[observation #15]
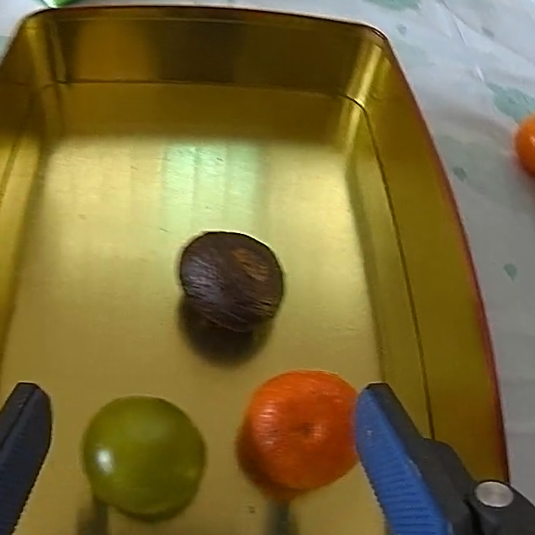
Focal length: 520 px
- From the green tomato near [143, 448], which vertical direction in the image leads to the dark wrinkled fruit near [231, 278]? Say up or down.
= up
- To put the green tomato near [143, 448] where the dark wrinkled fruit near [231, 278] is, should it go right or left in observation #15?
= right
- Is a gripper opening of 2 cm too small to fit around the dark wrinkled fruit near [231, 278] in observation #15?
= Yes.
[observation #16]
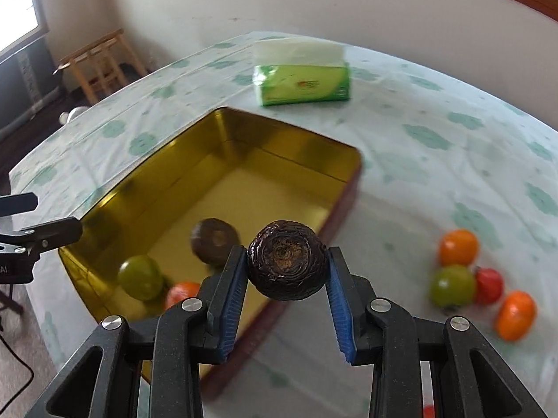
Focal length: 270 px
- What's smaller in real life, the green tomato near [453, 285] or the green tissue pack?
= green tomato
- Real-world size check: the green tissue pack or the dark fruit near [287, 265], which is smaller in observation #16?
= dark fruit
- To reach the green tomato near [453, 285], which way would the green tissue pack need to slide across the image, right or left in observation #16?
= right
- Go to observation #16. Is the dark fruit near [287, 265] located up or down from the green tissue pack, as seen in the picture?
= down
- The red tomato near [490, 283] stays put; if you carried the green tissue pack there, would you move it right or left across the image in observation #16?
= right
